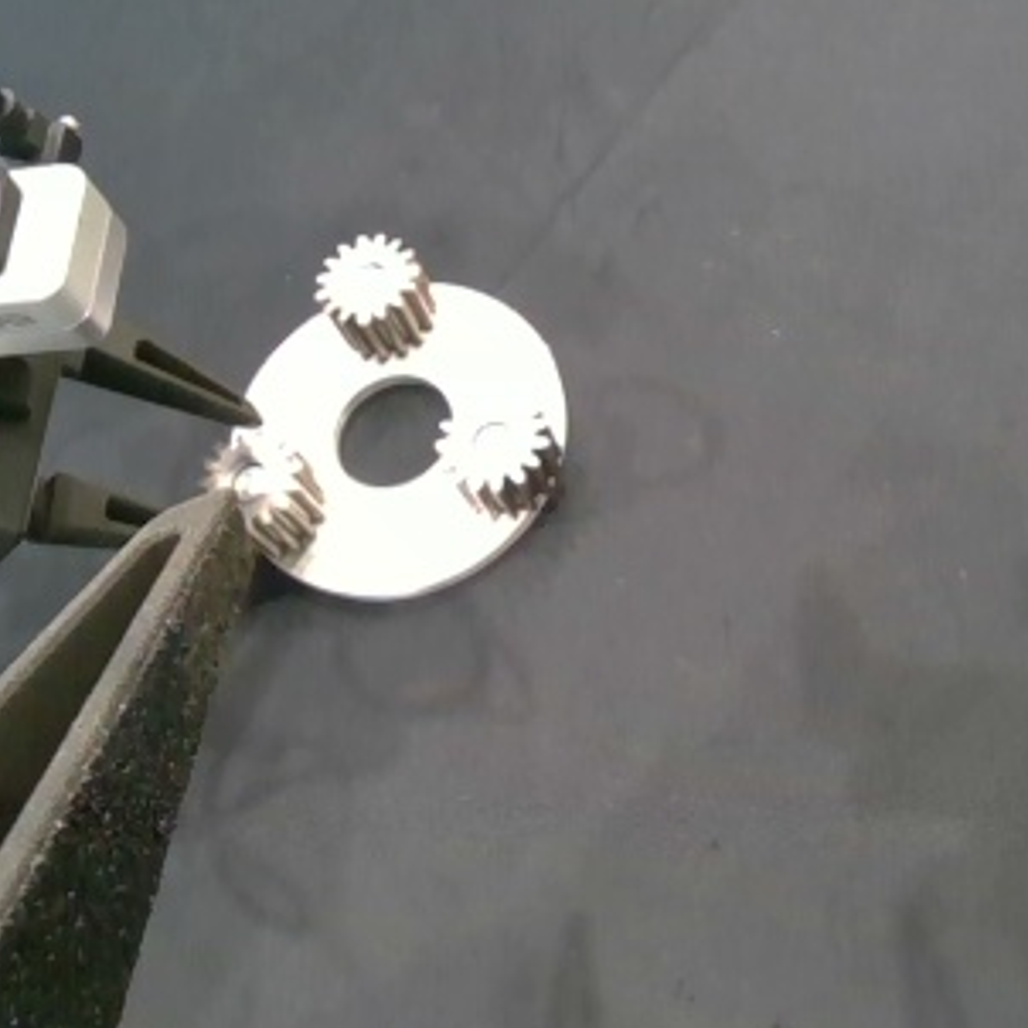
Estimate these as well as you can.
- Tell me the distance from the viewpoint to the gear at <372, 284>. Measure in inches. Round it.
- 17 inches.
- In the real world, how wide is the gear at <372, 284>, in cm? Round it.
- 4 centimetres.
